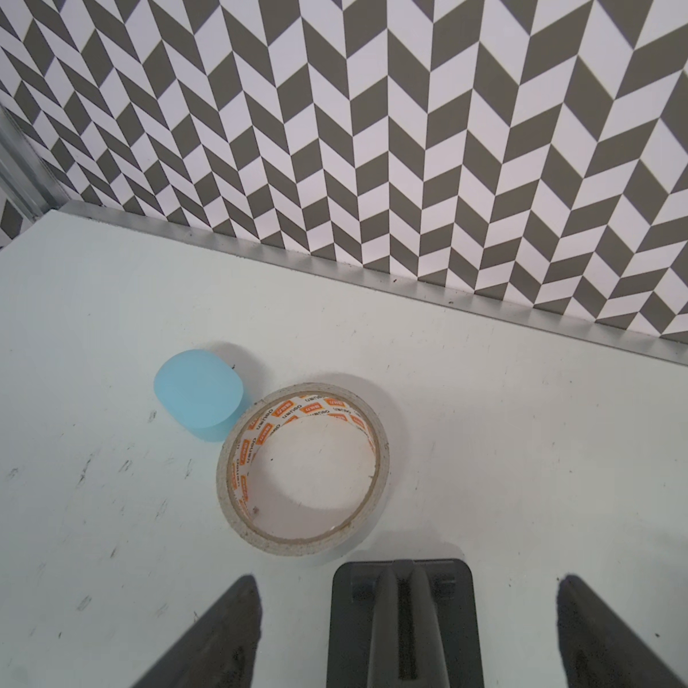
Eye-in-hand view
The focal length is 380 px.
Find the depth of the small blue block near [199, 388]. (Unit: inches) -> around 9.2 in
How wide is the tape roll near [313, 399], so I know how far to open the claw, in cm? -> around 9.2 cm
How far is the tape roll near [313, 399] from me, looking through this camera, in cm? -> around 23.9 cm
